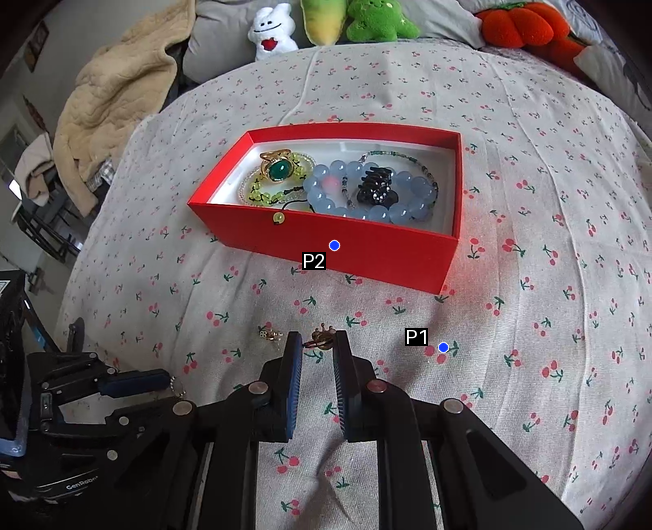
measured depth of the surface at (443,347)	121 millimetres
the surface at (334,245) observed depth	138 millimetres
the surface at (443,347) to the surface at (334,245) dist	84 millimetres
